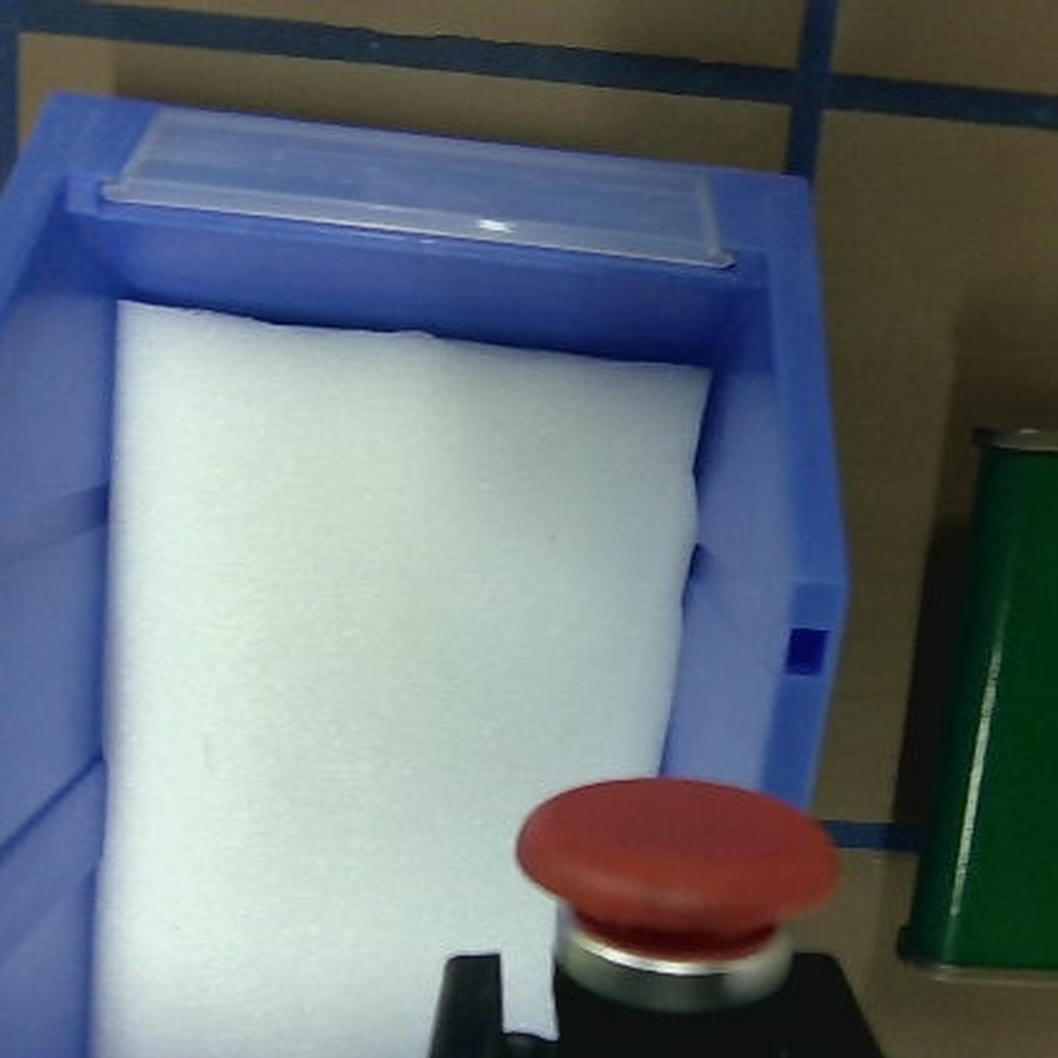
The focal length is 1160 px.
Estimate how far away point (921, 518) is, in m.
0.387
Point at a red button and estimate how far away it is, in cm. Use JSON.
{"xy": [679, 869], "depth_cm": 14.2}
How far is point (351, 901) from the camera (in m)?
0.350
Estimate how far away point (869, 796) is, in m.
0.407
